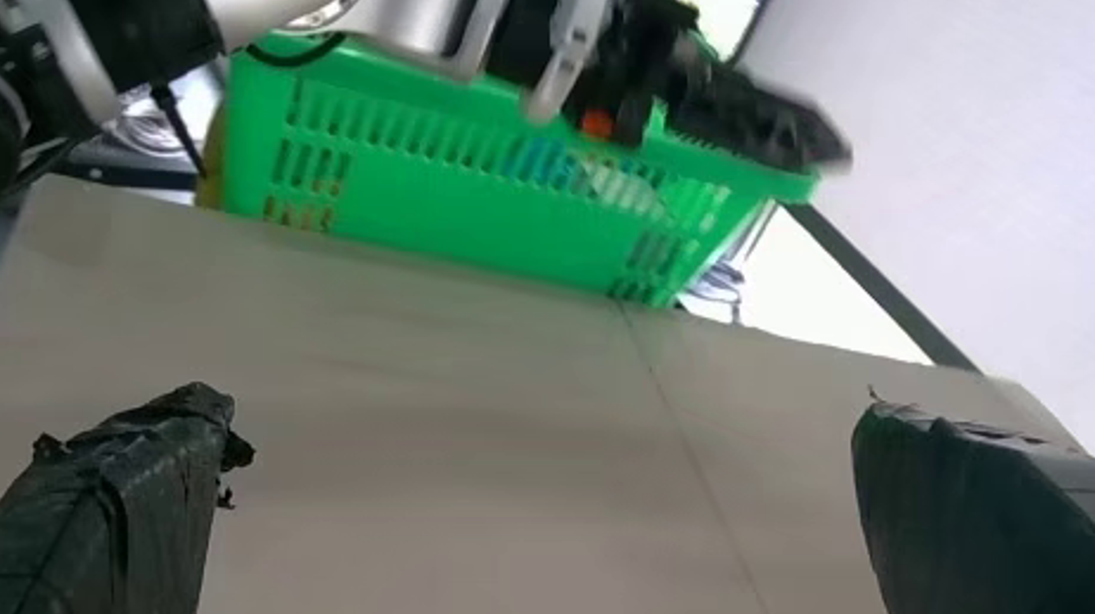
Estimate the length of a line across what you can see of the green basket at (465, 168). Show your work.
Actual span ≈ 31.9 cm
Edge pixels: (227, 116), (739, 229)
Span in the image = √((739 − 227)² + (229 − 116)²) = 524 px
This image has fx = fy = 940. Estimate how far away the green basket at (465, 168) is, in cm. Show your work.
Distance from the camera = focal length × actual span ÷ span in the image = 940 × 31.9 ÷ 524 = 57.2 cm
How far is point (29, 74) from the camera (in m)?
0.291
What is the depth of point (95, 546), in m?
0.067
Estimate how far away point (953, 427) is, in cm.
8.7
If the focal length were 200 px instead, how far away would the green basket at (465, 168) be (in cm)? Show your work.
Distance from the camera = focal length × actual span ÷ span in the image = 200 × 31.9 ÷ 524 = 12.2 cm
